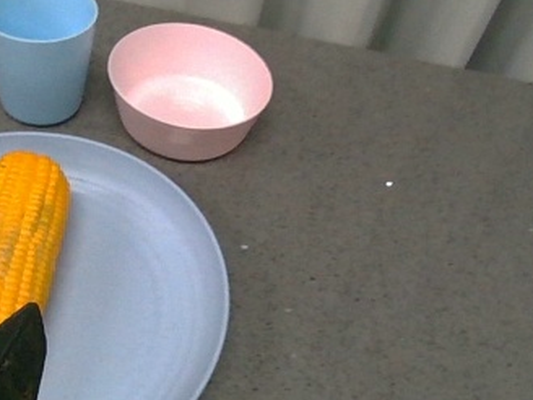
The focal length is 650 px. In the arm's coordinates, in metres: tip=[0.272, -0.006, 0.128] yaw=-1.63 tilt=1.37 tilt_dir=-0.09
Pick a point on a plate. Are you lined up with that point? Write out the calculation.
Plate: pixel (134, 314)
Where the gripper would land if it went straight down: below the image
Gap right in the image ≈ -0.031 m
Gap up in the image ≈ 0.161 m
Image right, in the arm's axes = (cos(yaw), sin(yaw)) = (cos(-1.63), sin(-1.63)) = (-0.059, -0.998)
Image up, in the arm's axes = (-sin(yaw), cos(yaw)) = (0.998, -0.059)
Move = gap right * image right + gap up * image up = -0.031 * (-0.059, -0.998) + 0.161 * (0.998, -0.059) = (0.163, 0.021) m
Target = tip + move = (0.272, -0.006) + (0.163, 0.021) = (0.435, 0.015) m
Length of the move = sqrt(0.163^2 + 0.021^2) = 0.164 m
Lined up (within 0.02 m)? 0.164 >= 0.02, so no
